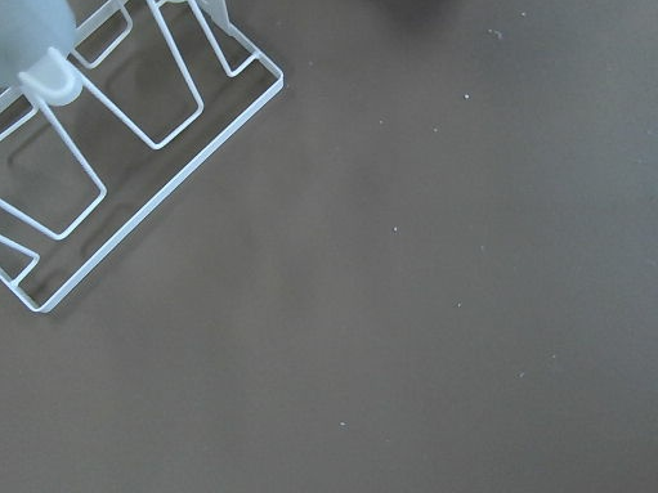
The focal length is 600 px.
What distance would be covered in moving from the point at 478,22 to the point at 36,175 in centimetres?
33.1

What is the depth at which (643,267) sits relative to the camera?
41.6cm

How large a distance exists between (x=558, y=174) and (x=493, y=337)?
0.124 meters

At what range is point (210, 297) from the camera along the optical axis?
393 millimetres

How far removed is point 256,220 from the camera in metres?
0.404

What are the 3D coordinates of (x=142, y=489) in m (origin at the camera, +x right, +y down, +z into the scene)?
(-0.115, 0.150, 0.371)

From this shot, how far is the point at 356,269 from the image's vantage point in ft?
1.321

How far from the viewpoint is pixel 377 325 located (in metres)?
0.397

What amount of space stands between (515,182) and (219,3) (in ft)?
0.772

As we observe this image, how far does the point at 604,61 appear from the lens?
440 mm

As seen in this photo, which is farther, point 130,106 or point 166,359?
point 130,106

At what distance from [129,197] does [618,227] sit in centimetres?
33.5

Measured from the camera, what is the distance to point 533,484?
387mm

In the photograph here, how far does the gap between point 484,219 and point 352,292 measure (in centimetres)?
10.5

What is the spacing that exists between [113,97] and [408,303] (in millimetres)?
248

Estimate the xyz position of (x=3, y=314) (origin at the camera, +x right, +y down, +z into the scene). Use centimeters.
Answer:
(-21.1, 4.4, 38.2)

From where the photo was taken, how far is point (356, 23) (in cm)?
43.3

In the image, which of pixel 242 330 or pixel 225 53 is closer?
pixel 242 330

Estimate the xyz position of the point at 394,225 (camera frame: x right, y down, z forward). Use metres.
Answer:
(0.045, -0.014, 0.409)

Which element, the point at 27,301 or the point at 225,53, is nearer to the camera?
the point at 27,301

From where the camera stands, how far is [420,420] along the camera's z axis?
1.276 feet
